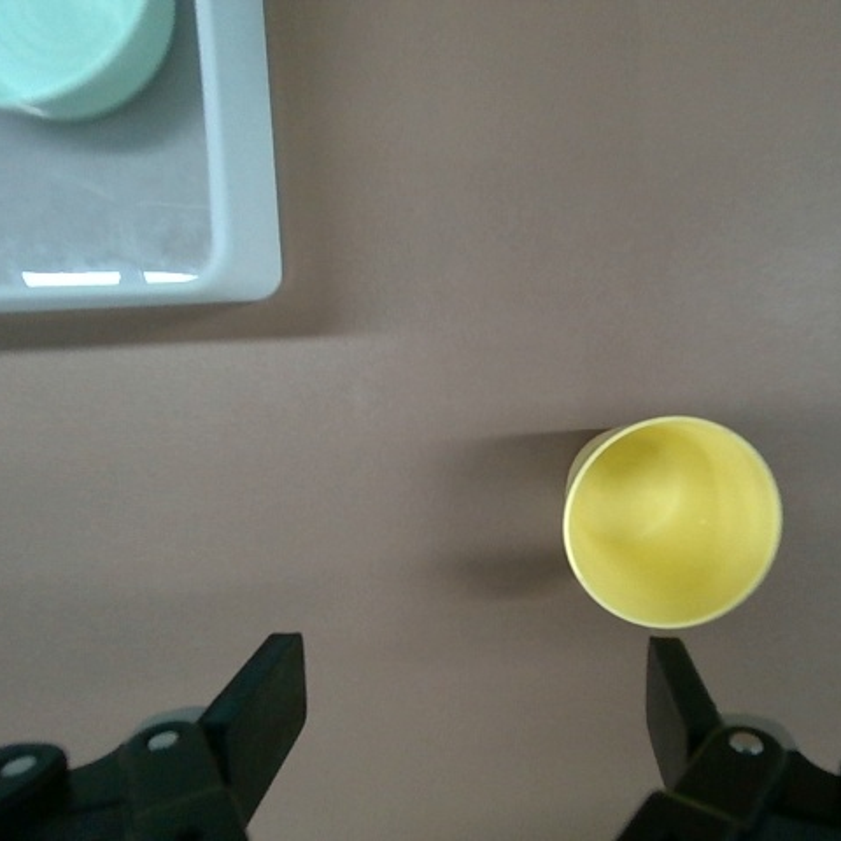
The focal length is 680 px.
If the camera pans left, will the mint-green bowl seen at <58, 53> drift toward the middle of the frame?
Yes

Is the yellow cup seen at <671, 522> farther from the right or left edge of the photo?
Left

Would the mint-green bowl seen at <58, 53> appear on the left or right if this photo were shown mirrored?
Right

